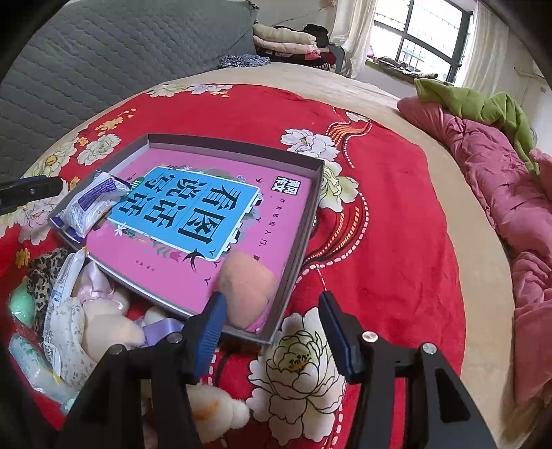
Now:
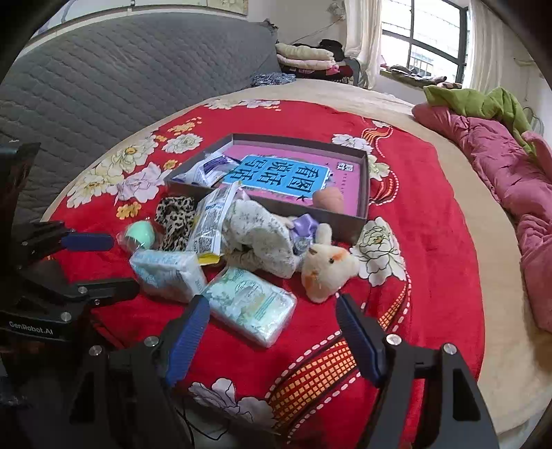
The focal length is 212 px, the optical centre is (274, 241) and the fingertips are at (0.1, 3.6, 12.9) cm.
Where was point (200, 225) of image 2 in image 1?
[44, 324]
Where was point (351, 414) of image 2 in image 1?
out of view
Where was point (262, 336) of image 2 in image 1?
out of view
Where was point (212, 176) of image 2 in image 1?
[93, 212]
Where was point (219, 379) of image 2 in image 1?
out of view
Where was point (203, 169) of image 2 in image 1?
[80, 206]
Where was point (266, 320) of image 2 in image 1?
out of view
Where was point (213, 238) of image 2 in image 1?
[53, 350]
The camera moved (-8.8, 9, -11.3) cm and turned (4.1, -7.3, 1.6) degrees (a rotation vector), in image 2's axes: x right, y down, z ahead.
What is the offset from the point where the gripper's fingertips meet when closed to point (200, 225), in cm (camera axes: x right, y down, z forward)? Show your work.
Match in image 1: (44, 324)
Lens distortion: too large to triangulate
Estimated depth ≈ 20.8 cm
Right of the camera ≈ -7.6 cm
Down from the camera ≈ -1.6 cm
Offset = (right, down, depth) − fingertips = (-7.6, -1.6, 20.8) − (0.1, 3.6, 12.9) = (-7.7, -5.2, 7.9) cm
Would closing now pinch that exact spot? no
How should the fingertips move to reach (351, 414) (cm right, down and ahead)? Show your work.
Match in image 1: out of view, so can't triangulate
Estimated depth ≈ 12.5 cm
Right of the camera ≈ 6.5 cm
Down from the camera ≈ 14.5 cm
Offset = (right, down, depth) − fingertips = (6.5, 14.5, 12.5) − (0.1, 3.6, 12.9) = (6.4, 10.9, -0.4) cm
Would closing now pinch that exact spot? no
